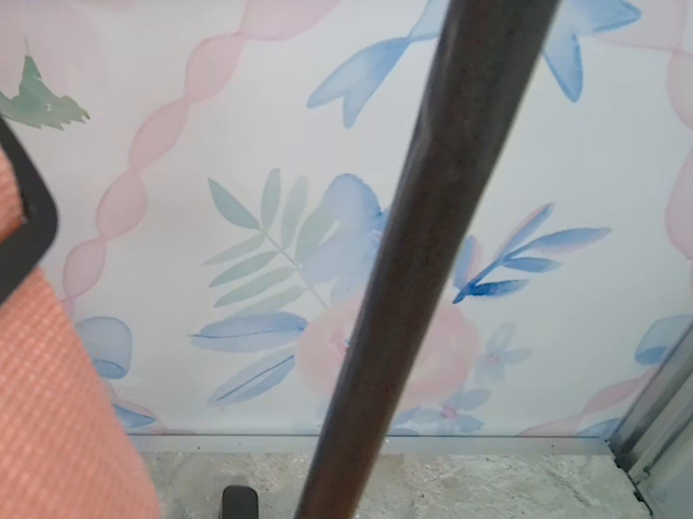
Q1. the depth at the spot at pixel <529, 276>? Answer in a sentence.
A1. From where the picture was taken, the spot at pixel <529, 276> is about 480 mm away.

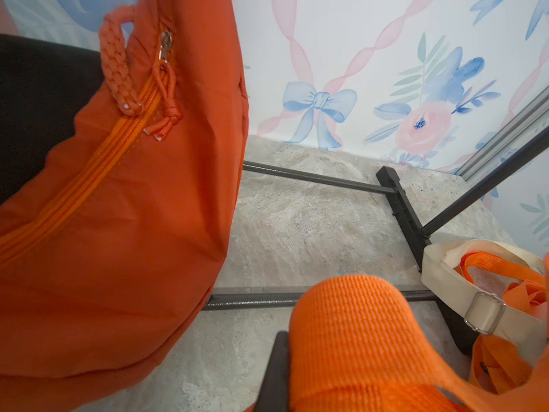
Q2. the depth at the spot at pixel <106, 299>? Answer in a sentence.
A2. From where the picture was taken, the spot at pixel <106, 299> is about 133 mm away.

